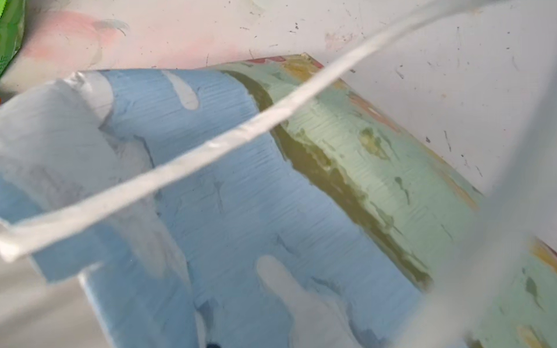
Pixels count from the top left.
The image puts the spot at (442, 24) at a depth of 43 centimetres.
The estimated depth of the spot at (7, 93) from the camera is 40 centimetres.
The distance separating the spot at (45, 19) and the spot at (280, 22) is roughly 30 centimetres.
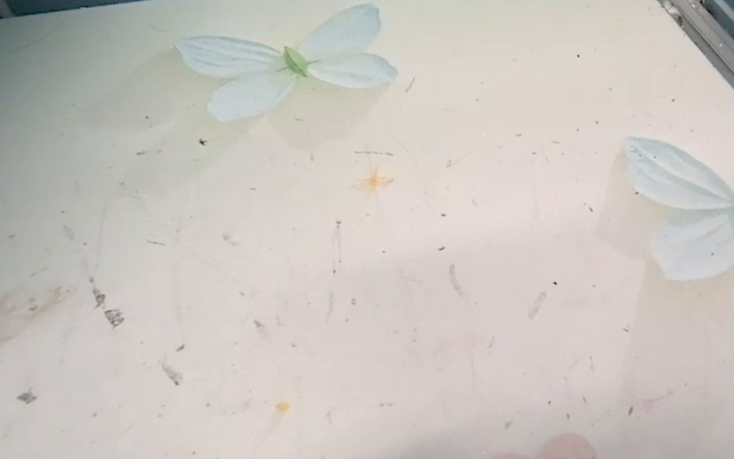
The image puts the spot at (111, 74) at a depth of 37 centimetres.
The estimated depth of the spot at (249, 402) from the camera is 22 centimetres.
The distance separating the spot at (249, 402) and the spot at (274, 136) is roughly 13 centimetres.
